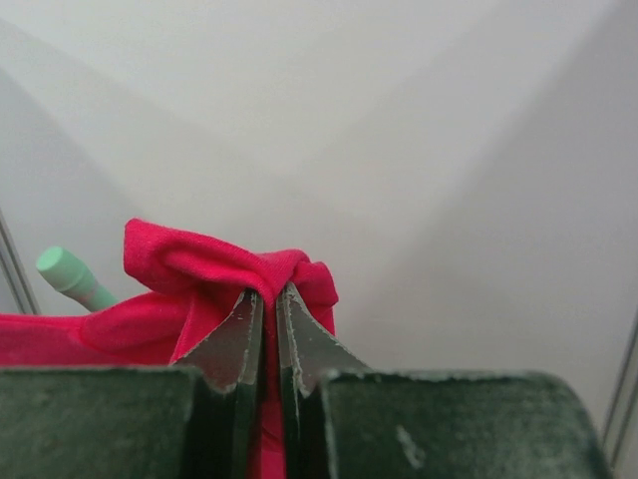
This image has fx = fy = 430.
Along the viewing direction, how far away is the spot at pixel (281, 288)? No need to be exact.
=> 13 centimeters.
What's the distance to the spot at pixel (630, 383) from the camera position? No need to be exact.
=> 73 centimeters.
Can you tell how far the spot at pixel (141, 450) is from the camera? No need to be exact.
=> 3 centimeters.
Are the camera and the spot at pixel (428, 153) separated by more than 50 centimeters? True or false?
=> True.
